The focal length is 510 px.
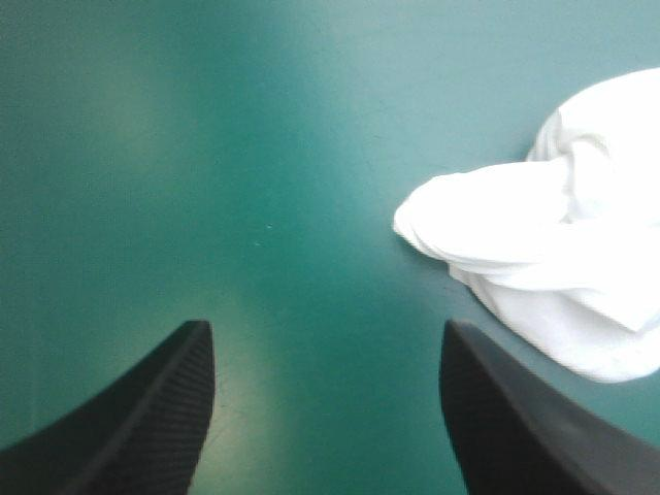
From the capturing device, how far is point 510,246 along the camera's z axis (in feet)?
0.882

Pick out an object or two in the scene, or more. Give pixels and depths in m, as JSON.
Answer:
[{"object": "T-shirt", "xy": [546, 269], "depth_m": 0.271}]

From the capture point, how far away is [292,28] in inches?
13.51

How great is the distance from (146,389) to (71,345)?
0.298 m

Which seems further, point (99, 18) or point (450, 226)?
point (99, 18)

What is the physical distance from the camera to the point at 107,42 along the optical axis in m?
0.369

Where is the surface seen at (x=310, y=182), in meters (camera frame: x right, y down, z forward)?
(-0.010, -0.026, 0.328)

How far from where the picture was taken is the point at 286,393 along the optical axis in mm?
315

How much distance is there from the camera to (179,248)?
0.338m

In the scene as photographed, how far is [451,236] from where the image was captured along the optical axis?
0.270 m

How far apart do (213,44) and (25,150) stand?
0.156 meters

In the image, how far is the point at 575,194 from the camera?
0.285 meters

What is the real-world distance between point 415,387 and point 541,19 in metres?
0.236

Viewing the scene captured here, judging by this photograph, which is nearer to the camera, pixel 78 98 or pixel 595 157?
pixel 595 157

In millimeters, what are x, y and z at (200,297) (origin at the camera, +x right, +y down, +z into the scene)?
(-81, 49, 331)

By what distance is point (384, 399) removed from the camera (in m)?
0.304

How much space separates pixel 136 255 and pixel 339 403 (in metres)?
0.164
